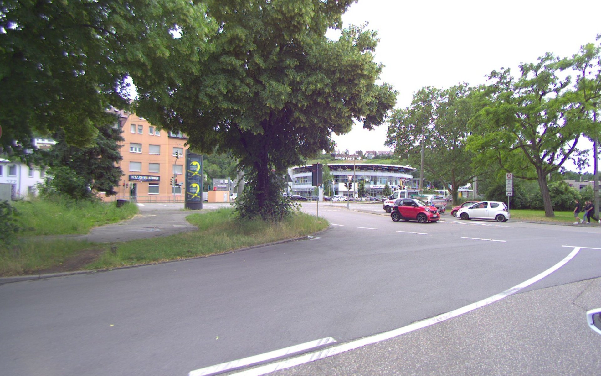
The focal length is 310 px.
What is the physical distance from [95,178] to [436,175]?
4275 cm

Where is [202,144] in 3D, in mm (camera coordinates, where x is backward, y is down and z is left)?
(-14203, -2036, 4609)

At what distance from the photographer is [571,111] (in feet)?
76.1

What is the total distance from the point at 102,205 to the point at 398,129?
43.3 metres

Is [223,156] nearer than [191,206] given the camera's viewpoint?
Yes

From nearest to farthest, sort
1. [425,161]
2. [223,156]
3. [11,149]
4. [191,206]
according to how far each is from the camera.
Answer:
1. [11,149]
2. [223,156]
3. [191,206]
4. [425,161]

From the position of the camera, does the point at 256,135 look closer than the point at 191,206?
Yes

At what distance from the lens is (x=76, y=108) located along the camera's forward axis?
10363mm

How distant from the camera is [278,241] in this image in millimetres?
10557

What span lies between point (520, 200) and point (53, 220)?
54.0 m

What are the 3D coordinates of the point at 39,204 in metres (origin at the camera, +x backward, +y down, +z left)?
(-15.19, 0.67, 12.99)

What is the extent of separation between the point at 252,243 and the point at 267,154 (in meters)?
7.87

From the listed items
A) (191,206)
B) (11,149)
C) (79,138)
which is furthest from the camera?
(191,206)

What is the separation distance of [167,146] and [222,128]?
48304 millimetres

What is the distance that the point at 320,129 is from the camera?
13.8 m

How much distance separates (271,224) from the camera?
11.9 m

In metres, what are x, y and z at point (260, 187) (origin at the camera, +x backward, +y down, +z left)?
(-13.77, -0.12, 1.89)

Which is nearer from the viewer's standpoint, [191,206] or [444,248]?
[444,248]

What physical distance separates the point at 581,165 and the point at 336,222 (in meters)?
26.1

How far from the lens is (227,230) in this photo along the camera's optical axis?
1179 centimetres

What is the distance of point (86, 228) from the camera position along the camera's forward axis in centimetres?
1319

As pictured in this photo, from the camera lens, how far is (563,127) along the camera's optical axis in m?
26.9

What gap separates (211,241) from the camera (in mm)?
9517
